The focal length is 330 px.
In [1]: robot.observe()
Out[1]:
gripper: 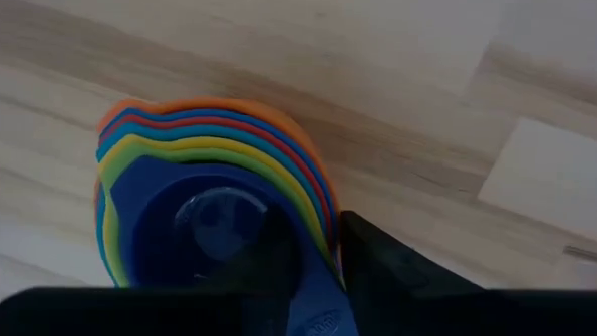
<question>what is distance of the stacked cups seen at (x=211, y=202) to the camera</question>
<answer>11 centimetres</answer>
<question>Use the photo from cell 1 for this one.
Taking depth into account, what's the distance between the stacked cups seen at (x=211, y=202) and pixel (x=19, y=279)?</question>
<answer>17 centimetres</answer>
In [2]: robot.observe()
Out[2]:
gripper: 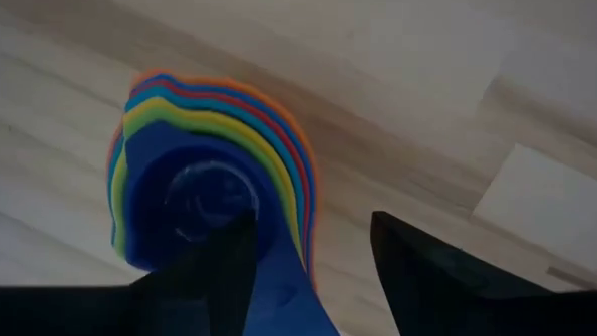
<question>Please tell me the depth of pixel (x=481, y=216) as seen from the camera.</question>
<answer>17 centimetres</answer>
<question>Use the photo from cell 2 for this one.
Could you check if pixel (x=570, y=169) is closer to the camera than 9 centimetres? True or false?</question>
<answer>false</answer>
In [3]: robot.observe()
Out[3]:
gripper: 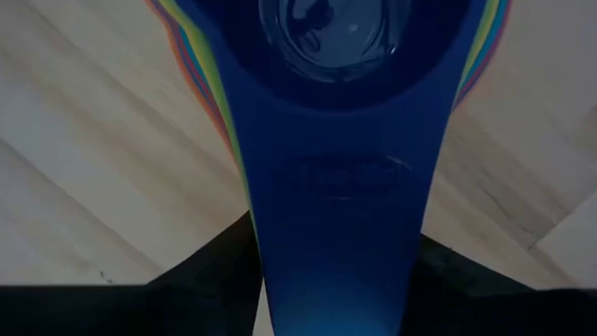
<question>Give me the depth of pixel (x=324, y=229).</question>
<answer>7 centimetres</answer>
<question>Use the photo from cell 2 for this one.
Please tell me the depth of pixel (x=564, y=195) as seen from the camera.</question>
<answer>16 centimetres</answer>
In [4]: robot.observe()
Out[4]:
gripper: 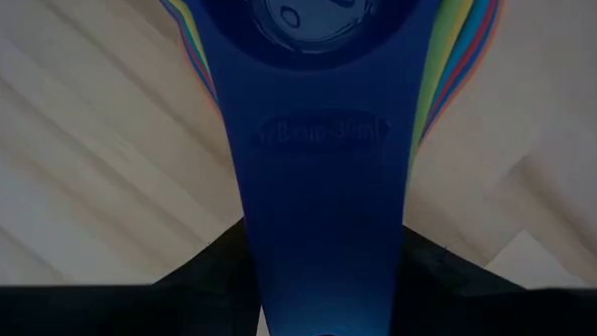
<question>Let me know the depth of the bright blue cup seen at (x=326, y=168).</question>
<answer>6 centimetres</answer>
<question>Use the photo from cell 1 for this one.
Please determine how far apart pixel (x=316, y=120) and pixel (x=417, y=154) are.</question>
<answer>5 centimetres</answer>
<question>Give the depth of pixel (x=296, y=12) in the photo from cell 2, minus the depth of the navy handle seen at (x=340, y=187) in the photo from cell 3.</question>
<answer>9 centimetres</answer>
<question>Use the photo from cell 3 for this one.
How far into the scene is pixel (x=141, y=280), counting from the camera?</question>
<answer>15 centimetres</answer>
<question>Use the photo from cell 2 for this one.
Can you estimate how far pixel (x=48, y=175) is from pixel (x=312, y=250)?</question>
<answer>16 centimetres</answer>
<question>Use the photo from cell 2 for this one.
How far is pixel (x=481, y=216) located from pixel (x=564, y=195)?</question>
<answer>4 centimetres</answer>
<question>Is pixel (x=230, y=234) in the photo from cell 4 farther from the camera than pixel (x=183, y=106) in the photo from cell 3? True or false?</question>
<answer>false</answer>
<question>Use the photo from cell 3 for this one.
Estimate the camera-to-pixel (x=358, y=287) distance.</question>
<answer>8 centimetres</answer>
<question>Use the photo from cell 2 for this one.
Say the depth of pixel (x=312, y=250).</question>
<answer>18 centimetres</answer>
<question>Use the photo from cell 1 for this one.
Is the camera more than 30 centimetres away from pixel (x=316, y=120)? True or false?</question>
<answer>false</answer>
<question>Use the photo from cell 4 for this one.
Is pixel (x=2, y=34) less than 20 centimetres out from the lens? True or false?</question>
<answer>true</answer>
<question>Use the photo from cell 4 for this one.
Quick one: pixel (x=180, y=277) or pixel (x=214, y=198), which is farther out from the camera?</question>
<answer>pixel (x=214, y=198)</answer>
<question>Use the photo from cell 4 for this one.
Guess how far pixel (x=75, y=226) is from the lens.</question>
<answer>15 centimetres</answer>
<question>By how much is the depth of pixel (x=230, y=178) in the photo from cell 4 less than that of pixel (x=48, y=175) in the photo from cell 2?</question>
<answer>4 centimetres</answer>
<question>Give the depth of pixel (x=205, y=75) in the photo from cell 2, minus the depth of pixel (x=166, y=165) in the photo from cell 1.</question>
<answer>7 centimetres</answer>
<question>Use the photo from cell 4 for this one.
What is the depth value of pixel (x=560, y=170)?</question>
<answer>15 centimetres</answer>
